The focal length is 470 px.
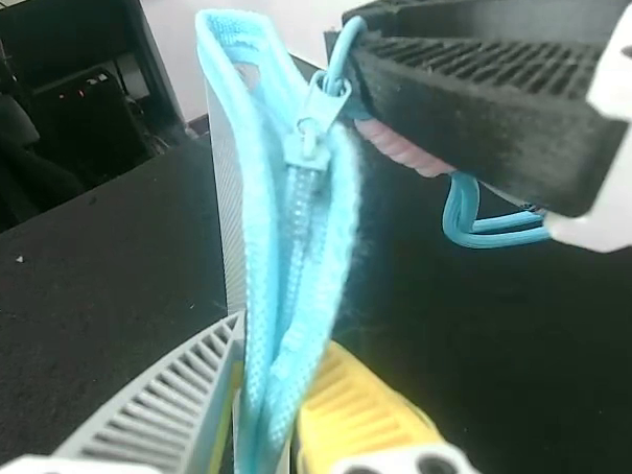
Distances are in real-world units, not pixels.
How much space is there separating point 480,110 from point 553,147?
0.051ft

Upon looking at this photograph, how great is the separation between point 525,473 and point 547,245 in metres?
0.148

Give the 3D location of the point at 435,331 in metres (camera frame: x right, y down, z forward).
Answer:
(0.072, 0.057, 0.292)

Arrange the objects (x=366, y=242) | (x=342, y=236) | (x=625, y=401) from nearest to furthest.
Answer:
(x=342, y=236) < (x=625, y=401) < (x=366, y=242)

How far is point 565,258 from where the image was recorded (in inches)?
12.30

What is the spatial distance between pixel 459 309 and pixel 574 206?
0.732 feet

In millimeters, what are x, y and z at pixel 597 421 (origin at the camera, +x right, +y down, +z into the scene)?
(142, 93, 246)

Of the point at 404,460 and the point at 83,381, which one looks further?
the point at 83,381

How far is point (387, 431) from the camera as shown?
3.32 inches

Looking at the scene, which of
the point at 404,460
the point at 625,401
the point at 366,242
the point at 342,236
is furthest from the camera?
the point at 366,242

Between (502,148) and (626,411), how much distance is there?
0.734 ft

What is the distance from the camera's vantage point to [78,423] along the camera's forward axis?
11.35 inches

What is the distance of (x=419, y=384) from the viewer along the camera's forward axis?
0.891 feet

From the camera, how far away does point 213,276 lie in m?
0.347

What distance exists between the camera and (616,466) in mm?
231

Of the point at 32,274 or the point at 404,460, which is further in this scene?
the point at 32,274

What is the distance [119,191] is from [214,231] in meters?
0.119

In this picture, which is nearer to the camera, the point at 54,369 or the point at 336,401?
the point at 336,401

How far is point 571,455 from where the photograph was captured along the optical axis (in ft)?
0.779

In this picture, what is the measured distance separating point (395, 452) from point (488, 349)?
8.78 inches

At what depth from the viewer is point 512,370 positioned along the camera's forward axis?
27.0 cm

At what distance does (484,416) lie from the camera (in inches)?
10.07

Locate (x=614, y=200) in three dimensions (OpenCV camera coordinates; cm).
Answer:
(5.0, -0.6, 8.2)
